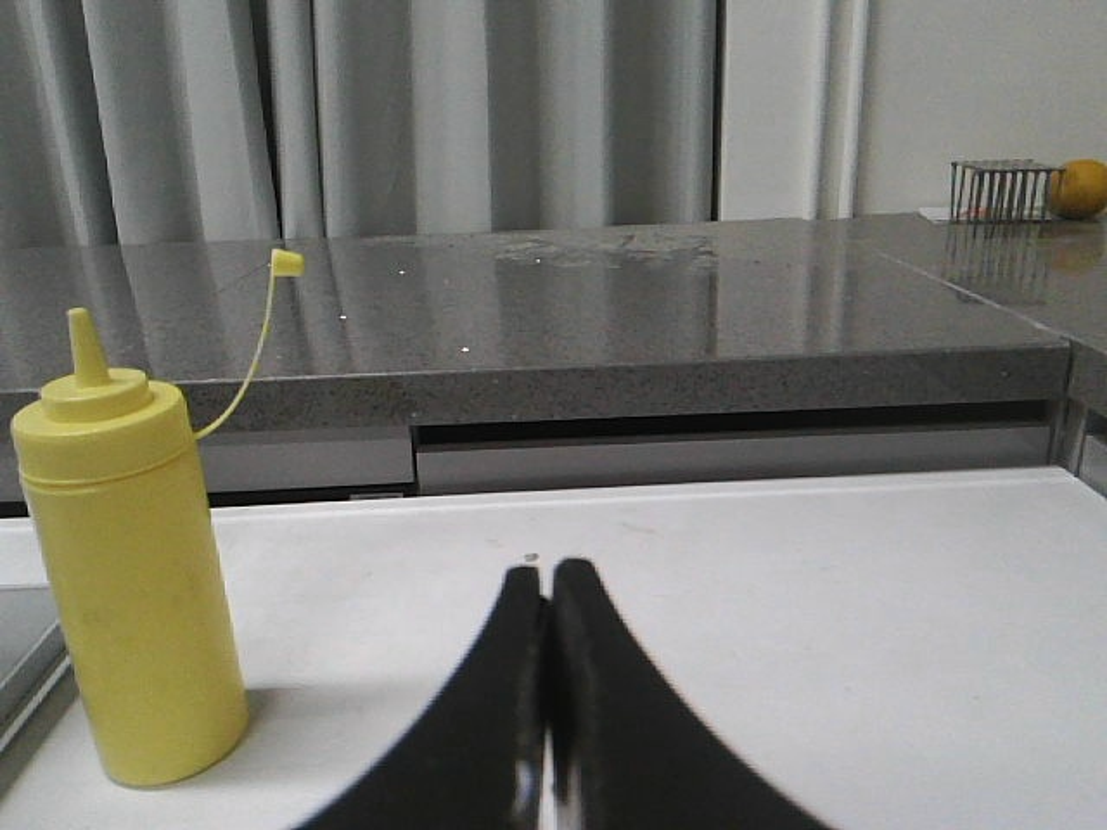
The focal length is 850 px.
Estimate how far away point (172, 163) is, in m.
1.16
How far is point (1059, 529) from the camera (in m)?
0.54
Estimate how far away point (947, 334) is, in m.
0.62
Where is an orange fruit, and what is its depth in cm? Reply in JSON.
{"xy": [1078, 189], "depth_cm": 102.6}
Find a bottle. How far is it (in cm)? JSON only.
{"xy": [106, 441], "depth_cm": 31.3}
